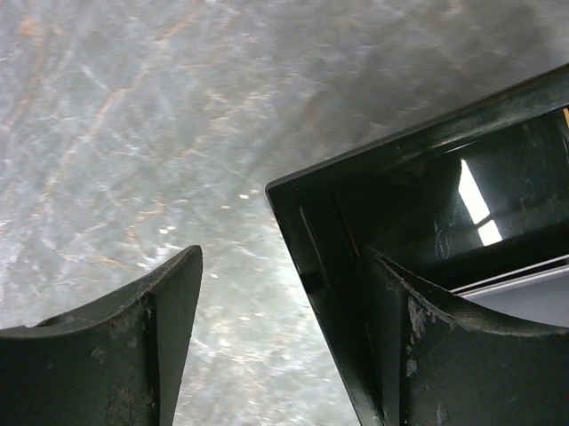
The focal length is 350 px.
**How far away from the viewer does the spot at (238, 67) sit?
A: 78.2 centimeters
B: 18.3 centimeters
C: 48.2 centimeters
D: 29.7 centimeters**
B

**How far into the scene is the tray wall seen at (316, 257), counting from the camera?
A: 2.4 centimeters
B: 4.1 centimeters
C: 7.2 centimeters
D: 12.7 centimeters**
D

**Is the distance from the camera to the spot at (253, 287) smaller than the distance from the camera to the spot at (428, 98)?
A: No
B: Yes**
A

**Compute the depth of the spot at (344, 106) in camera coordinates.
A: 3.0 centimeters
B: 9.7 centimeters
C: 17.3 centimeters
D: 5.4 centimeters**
C

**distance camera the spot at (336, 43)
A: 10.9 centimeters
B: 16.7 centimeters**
B

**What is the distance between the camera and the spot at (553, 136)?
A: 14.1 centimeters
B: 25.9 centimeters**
A

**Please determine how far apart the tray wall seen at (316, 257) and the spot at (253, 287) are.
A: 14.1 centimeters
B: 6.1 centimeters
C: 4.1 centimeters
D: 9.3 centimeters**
D

